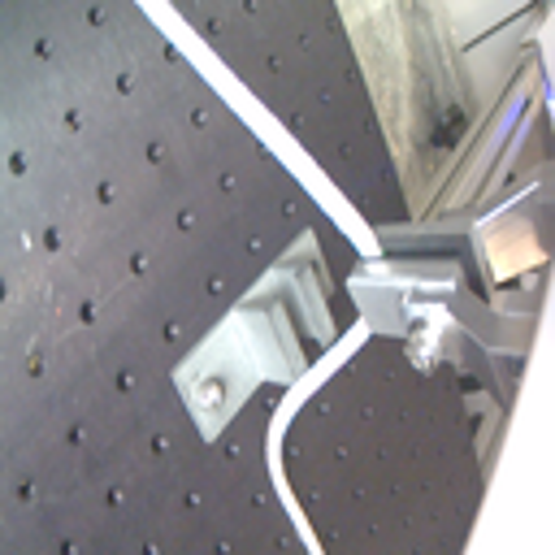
pixel (240, 227) camera range - 0.203 m
distance pixel (197, 518) to pixel (340, 80) - 0.184 m
measured depth of pixel (240, 505) - 0.200 m
farther from viewpoint pixel (197, 518) vs pixel (444, 62) - pixel (444, 62)
3D distance between pixel (240, 505) and pixel (136, 19) - 0.165 m
depth reading for pixel (136, 19) - 0.174 m
foreground pick, pixel (340, 80) vs pixel (166, 457) - pixel (166, 457)
